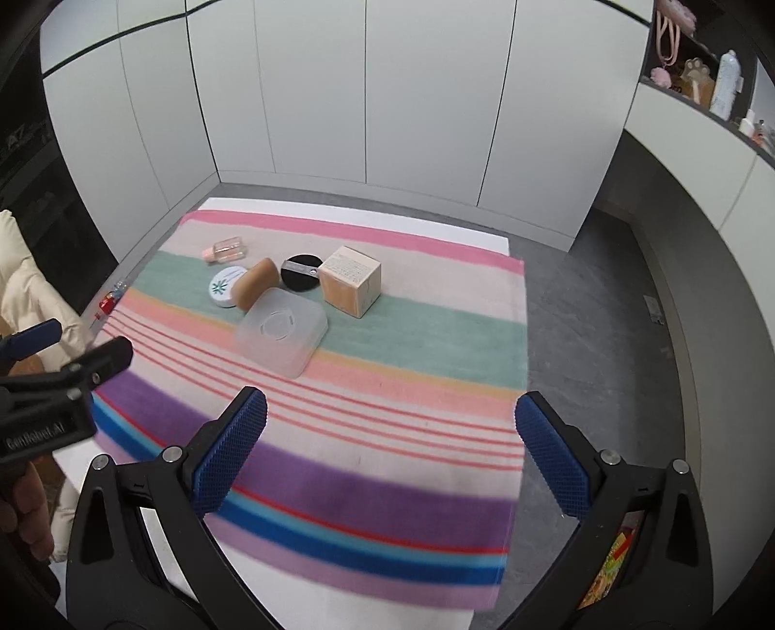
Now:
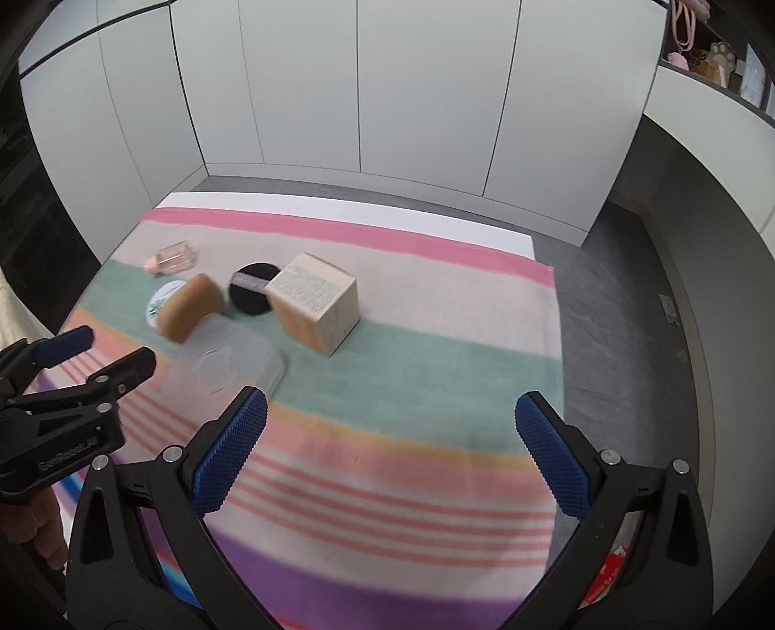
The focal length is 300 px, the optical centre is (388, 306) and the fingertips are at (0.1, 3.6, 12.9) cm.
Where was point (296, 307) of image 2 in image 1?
[342, 280]
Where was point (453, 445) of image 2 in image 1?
[447, 376]
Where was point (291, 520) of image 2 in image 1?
[331, 430]
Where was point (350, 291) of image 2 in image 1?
[377, 271]
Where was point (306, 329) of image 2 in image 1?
[347, 296]
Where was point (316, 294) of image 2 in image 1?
[355, 272]
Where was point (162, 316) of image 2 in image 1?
[236, 288]
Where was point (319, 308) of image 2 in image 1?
[358, 281]
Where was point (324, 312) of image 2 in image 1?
[361, 283]
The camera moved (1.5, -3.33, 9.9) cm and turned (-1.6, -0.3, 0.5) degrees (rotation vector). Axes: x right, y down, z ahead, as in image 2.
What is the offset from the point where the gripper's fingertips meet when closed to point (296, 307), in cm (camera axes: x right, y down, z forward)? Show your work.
In image 1: (342, 280)
Lens distortion: too large to triangulate
Estimated depth: about 18.2 cm
Right of the camera: about -5.8 cm
Down from the camera: about 0.1 cm
From the fingertips = (right, down, depth) - fingertips = (-5.8, 0.1, 18.2) - (0.1, 3.6, 12.9) = (-5.9, -3.5, 5.3) cm
If I closed now, would that point be between the fingertips? no
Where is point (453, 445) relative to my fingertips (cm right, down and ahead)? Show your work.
In image 1: (447, 376)
Lens distortion: too large to triangulate
Estimated depth: about 18.0 cm
Right of the camera: about 4.3 cm
Down from the camera: about 9.2 cm
From the fingertips = (right, down, depth) - fingertips = (4.3, 9.2, 18.0) - (0.1, 3.6, 12.9) = (4.2, 5.6, 5.1) cm
If I closed now, would that point be between the fingertips? no
